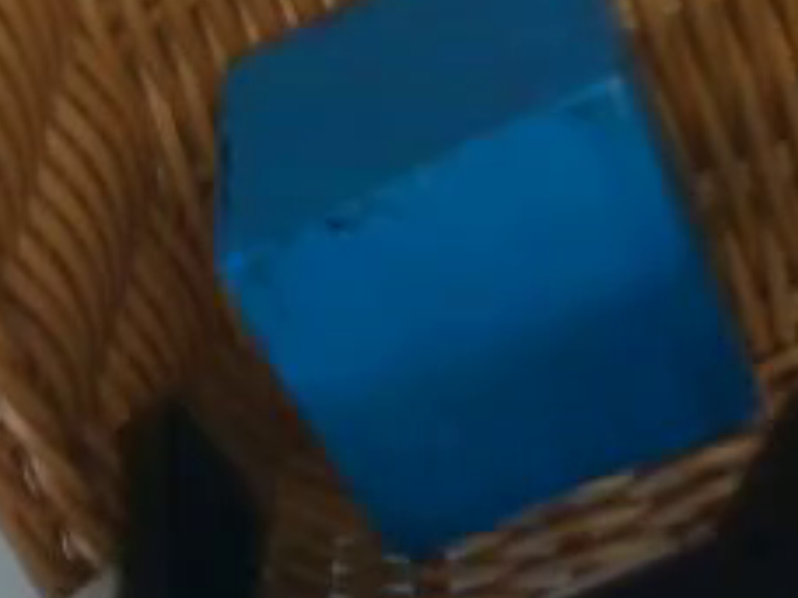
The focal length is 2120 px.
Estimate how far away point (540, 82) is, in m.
0.23
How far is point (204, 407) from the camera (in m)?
0.30
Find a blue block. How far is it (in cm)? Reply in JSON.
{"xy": [467, 271], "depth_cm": 24.0}
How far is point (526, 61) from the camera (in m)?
0.24
